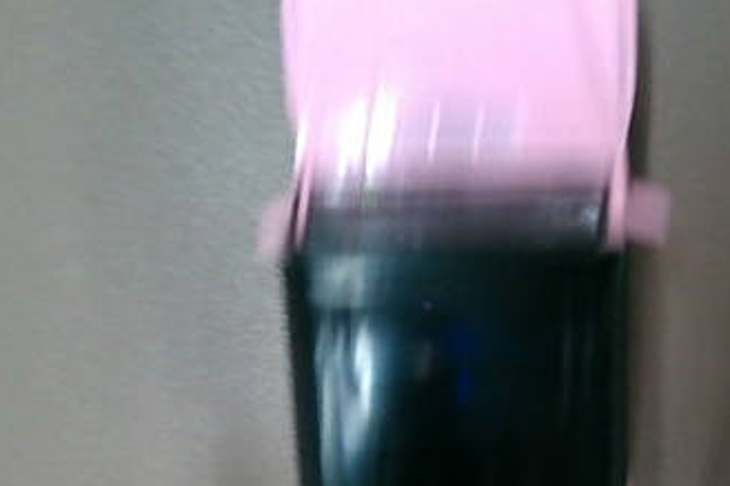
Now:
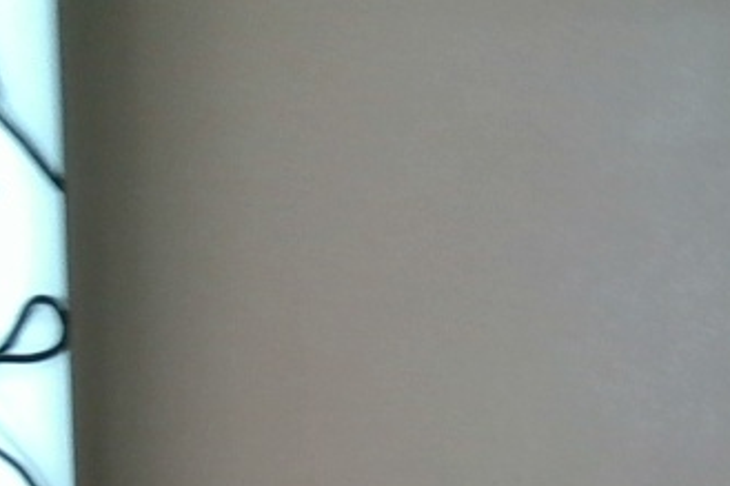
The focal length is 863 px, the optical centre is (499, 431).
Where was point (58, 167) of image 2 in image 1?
out of view
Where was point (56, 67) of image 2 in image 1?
out of view
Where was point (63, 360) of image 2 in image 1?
out of view
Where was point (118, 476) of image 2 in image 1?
out of view
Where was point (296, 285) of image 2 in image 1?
out of view
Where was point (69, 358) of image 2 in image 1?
out of view
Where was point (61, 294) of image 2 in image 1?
out of view
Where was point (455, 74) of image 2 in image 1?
out of view
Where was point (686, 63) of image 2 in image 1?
out of view
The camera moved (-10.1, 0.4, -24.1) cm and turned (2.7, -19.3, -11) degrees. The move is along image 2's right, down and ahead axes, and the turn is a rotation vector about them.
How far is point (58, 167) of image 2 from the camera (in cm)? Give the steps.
Match in image 1: out of view, so can't triangulate
Depth by eye ≈ 54.7 cm
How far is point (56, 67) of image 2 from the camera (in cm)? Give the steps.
Match in image 1: out of view, so can't triangulate
Depth by eye ≈ 53.7 cm
